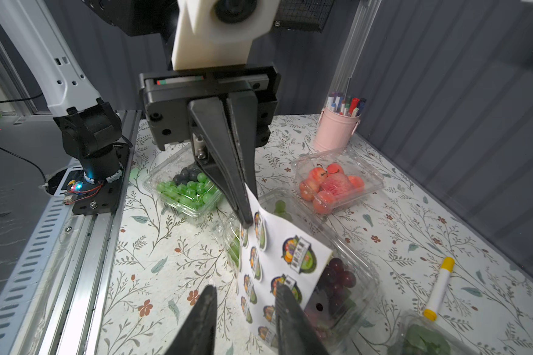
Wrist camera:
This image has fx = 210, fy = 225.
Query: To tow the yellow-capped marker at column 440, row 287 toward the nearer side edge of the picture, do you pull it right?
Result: yes
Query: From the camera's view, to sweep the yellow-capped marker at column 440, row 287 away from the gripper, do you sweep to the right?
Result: yes
